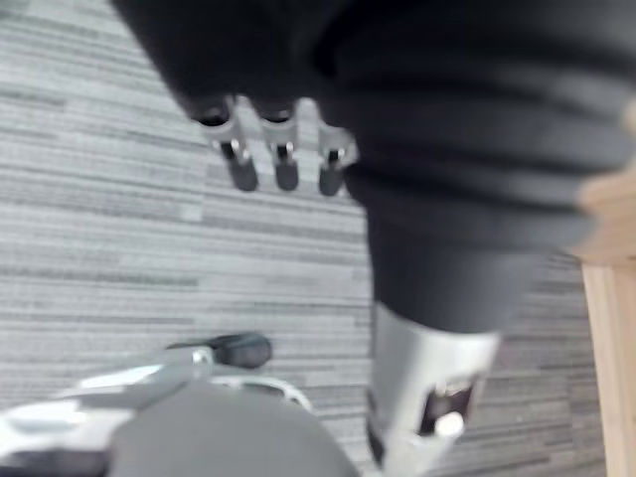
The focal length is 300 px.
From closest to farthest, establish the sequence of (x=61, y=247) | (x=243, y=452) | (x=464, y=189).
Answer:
(x=464, y=189)
(x=243, y=452)
(x=61, y=247)

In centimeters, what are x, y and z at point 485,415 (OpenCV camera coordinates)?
(38.5, 41.0, 72.3)

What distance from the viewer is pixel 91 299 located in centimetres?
53.0

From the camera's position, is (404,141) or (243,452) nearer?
(404,141)

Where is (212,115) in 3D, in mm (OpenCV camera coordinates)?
(-37, -42, 98)

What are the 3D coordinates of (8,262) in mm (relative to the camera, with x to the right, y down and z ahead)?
(-542, 29, 507)

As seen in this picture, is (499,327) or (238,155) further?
(238,155)

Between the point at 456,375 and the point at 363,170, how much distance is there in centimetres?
5.3

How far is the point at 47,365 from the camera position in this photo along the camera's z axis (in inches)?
19.37

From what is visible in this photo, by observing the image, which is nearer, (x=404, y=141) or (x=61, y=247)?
(x=404, y=141)

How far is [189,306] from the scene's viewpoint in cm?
57.1

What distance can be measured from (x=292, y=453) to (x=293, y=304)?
1.493 feet

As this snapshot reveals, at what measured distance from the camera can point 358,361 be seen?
25.51 inches

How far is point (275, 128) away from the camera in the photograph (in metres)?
0.136

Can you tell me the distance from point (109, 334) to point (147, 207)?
24.0cm

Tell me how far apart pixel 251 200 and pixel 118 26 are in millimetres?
457

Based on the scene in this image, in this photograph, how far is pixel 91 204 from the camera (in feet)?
1.844

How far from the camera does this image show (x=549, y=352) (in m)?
0.813

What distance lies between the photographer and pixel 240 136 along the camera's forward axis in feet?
0.434

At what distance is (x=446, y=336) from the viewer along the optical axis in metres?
0.066

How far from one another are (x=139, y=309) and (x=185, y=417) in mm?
419

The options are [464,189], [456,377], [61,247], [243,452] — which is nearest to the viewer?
[464,189]

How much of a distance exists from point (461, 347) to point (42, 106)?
81.4 cm
